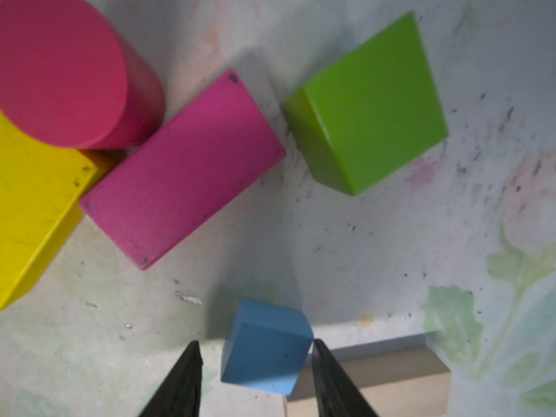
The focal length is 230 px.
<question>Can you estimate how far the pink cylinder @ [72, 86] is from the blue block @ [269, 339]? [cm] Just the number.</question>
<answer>9.1</answer>
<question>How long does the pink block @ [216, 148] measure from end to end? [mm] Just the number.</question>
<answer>59</answer>
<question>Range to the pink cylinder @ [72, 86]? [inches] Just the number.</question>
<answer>2.0</answer>
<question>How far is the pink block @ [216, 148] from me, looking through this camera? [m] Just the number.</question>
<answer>0.069</answer>
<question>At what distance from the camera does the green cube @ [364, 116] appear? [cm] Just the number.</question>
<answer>5.8</answer>
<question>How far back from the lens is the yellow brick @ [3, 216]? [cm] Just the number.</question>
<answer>6.9</answer>
